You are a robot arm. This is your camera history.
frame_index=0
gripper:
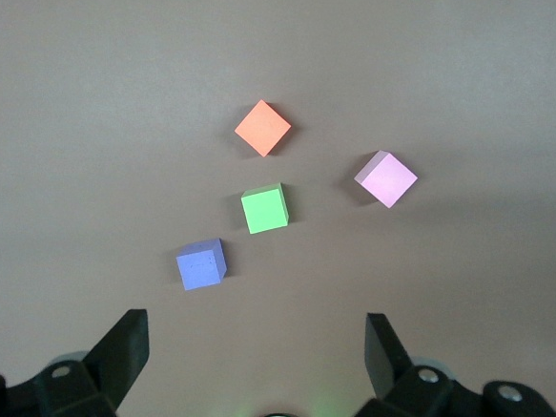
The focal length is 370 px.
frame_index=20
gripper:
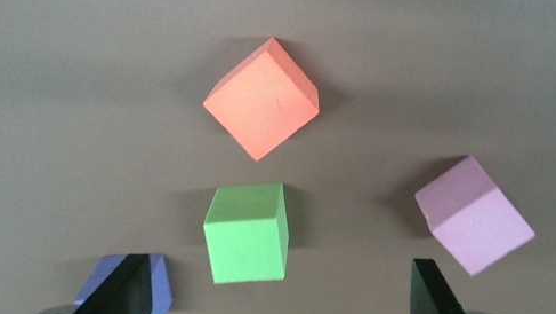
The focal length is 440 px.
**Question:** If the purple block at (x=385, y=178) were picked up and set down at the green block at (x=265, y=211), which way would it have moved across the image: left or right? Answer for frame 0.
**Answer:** Left.

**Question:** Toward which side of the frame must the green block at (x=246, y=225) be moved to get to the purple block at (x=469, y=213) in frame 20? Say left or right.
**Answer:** Right.

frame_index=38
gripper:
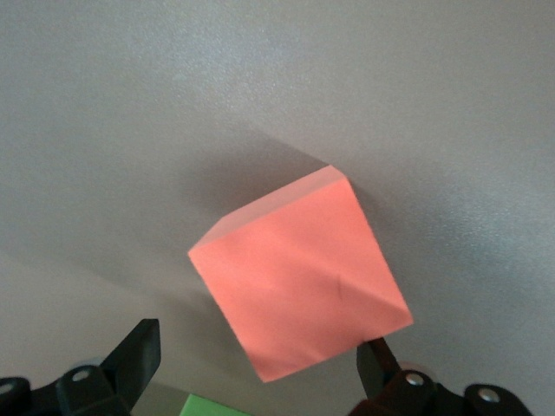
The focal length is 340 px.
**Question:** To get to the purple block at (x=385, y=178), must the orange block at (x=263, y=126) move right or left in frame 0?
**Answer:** Right.

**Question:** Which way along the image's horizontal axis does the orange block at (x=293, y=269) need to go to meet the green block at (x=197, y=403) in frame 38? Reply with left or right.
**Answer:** Left.

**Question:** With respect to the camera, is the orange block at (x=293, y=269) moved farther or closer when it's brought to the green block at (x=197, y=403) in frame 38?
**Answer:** Farther.

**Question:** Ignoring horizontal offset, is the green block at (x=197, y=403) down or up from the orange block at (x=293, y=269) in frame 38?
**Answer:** Down.

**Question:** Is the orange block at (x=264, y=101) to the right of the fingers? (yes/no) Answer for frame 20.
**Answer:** No.

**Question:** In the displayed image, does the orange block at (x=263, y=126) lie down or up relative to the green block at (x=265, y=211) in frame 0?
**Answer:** Up.

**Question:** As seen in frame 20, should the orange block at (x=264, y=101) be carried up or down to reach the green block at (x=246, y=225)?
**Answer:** Down.

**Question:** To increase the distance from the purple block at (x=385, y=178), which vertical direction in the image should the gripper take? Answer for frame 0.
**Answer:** Down.

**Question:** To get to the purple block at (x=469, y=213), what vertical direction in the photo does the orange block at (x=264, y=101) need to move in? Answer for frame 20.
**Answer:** Down.

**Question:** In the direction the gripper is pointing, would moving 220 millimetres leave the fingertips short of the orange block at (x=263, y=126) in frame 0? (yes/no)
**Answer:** Yes.

